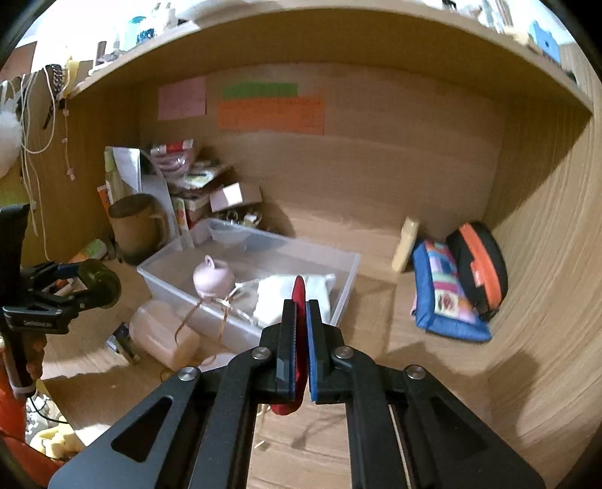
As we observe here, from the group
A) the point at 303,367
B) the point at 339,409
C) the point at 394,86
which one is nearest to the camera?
the point at 303,367

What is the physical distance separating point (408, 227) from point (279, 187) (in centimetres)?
24.3

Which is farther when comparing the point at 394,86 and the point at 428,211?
the point at 428,211

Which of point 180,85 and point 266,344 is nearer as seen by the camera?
point 266,344

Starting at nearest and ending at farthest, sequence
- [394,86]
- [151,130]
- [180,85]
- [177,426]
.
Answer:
1. [177,426]
2. [394,86]
3. [180,85]
4. [151,130]

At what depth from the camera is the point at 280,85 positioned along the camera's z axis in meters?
0.322

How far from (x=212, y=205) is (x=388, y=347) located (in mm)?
370

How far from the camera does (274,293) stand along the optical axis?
268mm

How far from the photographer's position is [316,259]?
1.081 feet

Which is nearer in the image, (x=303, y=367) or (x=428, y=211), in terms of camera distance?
(x=303, y=367)

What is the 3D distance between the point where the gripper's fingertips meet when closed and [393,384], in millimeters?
73

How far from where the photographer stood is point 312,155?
0.377 meters

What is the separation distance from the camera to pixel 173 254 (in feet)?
1.032

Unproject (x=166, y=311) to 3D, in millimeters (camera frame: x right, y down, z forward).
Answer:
(-146, 68, 225)

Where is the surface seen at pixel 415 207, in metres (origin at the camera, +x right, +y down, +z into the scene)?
(0.207, -0.076, 0.366)

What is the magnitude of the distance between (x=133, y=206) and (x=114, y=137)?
0.797 feet

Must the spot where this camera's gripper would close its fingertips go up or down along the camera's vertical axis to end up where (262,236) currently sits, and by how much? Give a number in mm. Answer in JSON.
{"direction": "up", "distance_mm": 57}

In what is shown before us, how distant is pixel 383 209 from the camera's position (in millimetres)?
389

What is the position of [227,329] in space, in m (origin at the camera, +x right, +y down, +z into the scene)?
(-0.074, 0.084, 0.230)

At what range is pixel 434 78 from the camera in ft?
0.790

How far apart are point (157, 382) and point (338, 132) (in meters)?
0.440

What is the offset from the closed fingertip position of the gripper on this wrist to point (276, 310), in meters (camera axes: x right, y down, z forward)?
(-0.024, 0.030, 0.123)

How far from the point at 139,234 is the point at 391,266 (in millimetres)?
463

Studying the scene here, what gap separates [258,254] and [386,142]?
0.279 m

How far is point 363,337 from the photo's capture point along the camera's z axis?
0.280 meters

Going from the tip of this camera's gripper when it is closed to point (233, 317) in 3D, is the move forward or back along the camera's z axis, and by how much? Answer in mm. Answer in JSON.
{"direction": "forward", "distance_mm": 84}

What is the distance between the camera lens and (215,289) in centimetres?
30.2
